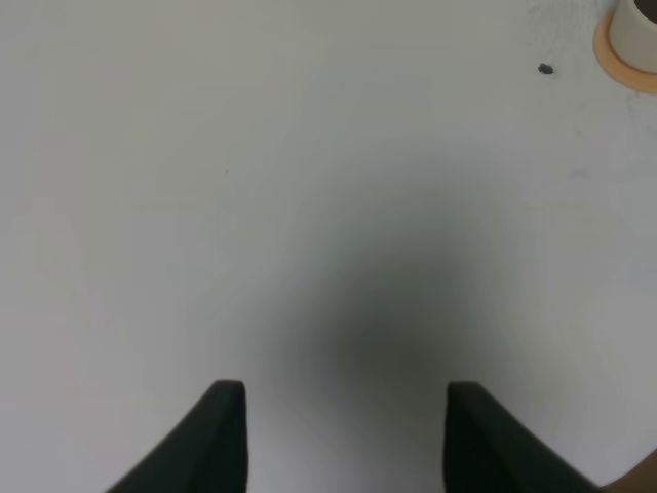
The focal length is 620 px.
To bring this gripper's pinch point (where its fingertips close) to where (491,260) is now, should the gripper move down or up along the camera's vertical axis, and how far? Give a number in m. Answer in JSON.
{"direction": "up", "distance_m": 0.025}

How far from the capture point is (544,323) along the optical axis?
0.299 metres

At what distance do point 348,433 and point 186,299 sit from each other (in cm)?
10.7

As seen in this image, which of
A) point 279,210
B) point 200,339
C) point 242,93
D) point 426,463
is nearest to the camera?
point 426,463

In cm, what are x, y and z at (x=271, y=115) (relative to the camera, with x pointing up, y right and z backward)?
(7.8, -3.6, -36.3)

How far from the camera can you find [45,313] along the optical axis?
32.5 centimetres

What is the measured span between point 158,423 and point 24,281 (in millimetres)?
112

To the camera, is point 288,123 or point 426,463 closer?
point 426,463

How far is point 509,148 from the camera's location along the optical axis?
0.341 m

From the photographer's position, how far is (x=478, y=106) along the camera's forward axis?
354mm

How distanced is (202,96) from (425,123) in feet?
0.437

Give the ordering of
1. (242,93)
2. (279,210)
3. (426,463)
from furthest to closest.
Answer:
(242,93) > (279,210) > (426,463)

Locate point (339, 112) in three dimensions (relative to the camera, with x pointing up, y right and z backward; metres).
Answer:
(0.079, 0.003, -0.360)

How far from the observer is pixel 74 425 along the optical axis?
298 millimetres

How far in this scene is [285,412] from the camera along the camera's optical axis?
29.2cm

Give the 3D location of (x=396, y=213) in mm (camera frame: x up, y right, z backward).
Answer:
(20, 33, -331)

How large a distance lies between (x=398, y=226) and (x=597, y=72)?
14.8 centimetres

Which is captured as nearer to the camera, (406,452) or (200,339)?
(406,452)

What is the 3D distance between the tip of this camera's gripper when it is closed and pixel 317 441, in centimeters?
17.2

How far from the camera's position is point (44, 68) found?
39.5 centimetres

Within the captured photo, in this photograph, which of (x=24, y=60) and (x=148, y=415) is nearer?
(x=148, y=415)

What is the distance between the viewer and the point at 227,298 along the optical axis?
12.56 inches

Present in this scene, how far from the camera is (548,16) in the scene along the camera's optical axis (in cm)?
37.5

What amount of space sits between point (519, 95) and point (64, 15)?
295 millimetres

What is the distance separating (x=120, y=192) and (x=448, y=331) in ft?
0.641

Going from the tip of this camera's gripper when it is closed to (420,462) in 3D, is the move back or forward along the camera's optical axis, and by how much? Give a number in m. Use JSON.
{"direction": "forward", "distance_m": 0.154}

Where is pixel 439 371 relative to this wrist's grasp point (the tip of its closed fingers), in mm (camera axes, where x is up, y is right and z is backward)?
(-27, 46, -170)
